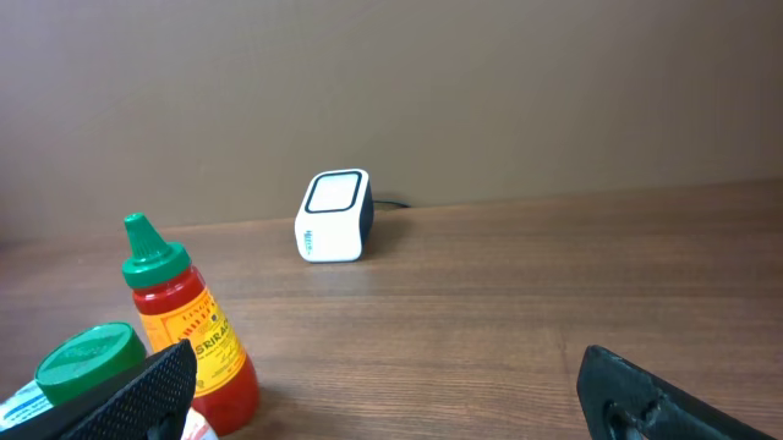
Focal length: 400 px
Prompt: Are my fingertips within 40 cm of the bottle at <180, 312>?
Response: yes

